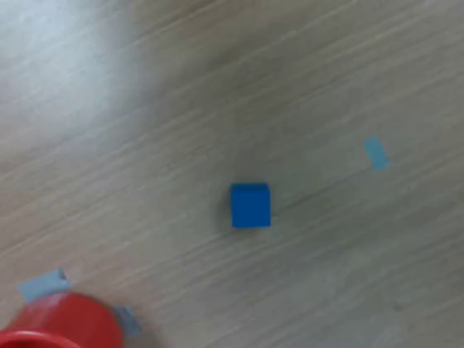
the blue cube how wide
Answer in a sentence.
The real width of the blue cube is roughly 2.6 cm.

